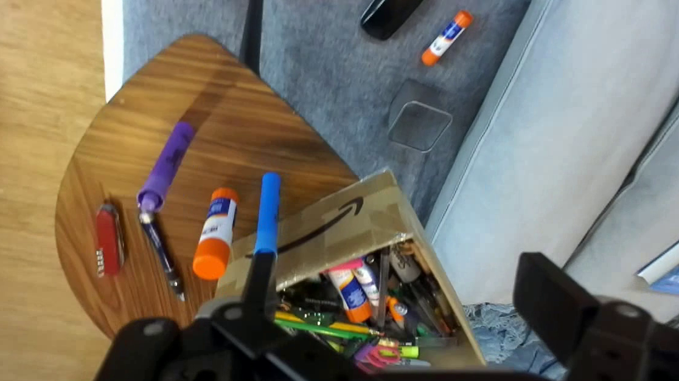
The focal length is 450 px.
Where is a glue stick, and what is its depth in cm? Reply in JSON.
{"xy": [217, 231], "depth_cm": 37.1}
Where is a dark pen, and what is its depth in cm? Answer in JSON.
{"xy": [162, 252], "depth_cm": 47.2}
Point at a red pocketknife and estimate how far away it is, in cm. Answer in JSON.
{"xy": [110, 240], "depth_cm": 44.9}
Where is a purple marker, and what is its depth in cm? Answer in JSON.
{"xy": [167, 164], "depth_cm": 34.1}
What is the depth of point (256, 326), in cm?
11.0
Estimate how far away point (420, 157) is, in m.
0.923
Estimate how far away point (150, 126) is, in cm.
38.3
